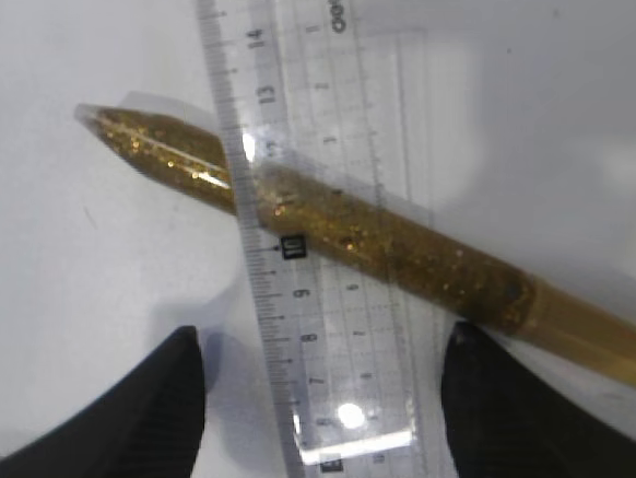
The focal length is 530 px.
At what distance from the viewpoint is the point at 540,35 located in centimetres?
11.1

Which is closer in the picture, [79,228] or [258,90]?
[258,90]

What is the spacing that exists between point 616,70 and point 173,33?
94mm

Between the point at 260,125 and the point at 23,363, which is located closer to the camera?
the point at 260,125

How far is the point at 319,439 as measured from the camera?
122 mm

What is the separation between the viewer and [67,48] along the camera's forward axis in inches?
4.61

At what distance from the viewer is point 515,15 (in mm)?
111

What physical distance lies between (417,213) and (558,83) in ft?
0.131

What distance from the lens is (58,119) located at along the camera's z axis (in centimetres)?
11.9

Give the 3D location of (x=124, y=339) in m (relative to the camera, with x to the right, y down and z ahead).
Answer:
(-0.045, 0.023, 0.126)

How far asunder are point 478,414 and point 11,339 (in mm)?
105

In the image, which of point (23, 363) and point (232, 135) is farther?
point (23, 363)

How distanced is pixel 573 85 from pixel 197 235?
8.7cm

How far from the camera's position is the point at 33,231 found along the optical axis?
12.3 cm

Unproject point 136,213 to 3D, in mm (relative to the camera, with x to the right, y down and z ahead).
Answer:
(-41, -6, 121)

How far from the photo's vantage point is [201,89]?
0.117m

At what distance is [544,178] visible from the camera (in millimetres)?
115

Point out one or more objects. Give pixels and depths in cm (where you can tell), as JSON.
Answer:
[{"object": "gold glitter glue pen", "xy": [345, 240], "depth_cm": 10.7}, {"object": "clear ruler", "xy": [299, 241]}]
